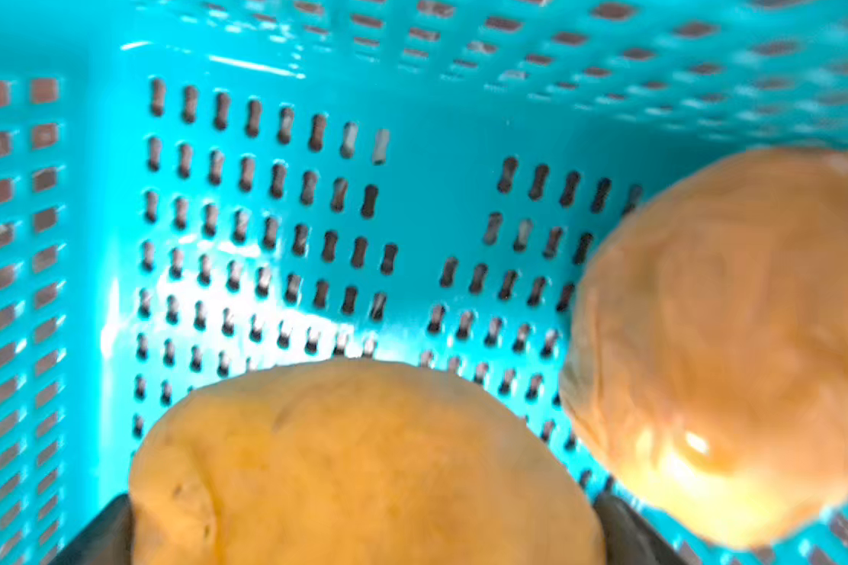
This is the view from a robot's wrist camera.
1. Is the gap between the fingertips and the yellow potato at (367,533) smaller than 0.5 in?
no
